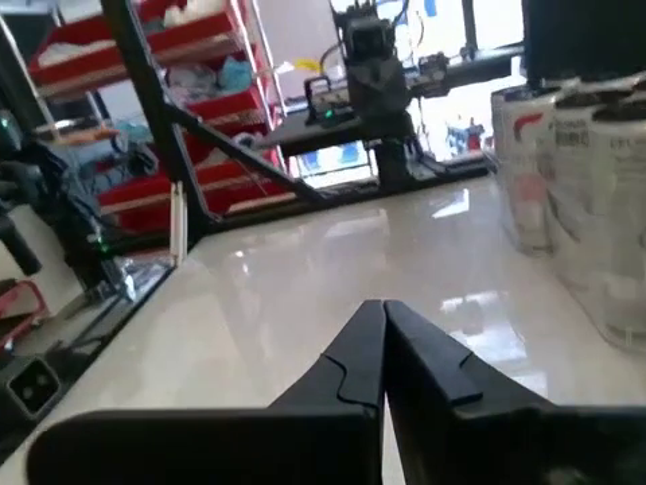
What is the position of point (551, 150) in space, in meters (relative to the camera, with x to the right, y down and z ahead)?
(0.182, -0.074, 0.338)

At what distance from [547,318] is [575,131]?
5.89 inches

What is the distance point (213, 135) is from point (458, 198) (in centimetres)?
41.6

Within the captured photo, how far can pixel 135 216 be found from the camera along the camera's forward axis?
2667mm

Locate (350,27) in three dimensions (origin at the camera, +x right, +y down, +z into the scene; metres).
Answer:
(0.036, -0.277, 0.560)

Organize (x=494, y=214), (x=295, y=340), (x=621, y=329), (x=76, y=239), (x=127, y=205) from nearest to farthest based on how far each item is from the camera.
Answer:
(x=621, y=329) < (x=295, y=340) < (x=494, y=214) < (x=76, y=239) < (x=127, y=205)

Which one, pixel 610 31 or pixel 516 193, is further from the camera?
pixel 610 31

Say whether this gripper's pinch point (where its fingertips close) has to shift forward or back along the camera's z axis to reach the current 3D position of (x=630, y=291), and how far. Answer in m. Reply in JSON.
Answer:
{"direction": "forward", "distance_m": 0.162}

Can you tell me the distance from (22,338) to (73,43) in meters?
1.678

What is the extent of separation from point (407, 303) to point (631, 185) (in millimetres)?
223

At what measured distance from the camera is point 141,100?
728 millimetres

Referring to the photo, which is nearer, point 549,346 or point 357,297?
point 549,346

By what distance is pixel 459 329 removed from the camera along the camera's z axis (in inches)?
14.33

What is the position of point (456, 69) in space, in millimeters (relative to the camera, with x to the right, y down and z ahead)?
(413, -531, 1316)

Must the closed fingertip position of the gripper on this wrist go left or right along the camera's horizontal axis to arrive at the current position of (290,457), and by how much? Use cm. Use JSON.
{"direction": "left", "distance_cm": 1.8}

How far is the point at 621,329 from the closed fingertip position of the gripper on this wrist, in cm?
26.1

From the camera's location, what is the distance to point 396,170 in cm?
73.5

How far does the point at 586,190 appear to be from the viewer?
0.267 meters

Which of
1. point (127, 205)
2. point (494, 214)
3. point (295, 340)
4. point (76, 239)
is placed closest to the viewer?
point (295, 340)

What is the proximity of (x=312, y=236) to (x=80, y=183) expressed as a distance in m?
0.511

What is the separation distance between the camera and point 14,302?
2.653 m

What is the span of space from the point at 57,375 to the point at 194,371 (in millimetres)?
152

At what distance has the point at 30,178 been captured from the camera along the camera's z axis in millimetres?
748

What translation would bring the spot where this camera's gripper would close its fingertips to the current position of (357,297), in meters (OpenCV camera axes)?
(0.021, 0.038, 0.348)

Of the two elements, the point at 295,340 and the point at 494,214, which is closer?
the point at 295,340

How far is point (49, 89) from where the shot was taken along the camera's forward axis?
2334 mm

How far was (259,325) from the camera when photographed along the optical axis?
457 mm
